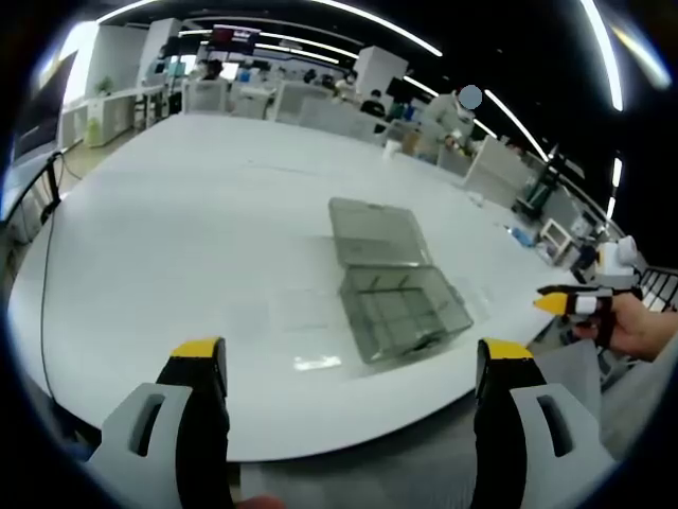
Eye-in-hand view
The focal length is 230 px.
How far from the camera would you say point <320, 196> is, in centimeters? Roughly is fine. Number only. 50
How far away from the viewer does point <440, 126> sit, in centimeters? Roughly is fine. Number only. 145
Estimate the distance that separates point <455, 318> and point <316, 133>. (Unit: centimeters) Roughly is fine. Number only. 102
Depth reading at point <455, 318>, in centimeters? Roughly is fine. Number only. 29
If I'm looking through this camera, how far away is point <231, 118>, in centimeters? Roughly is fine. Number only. 86
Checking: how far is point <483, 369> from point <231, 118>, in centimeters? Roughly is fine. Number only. 122
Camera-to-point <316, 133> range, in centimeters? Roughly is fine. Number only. 100
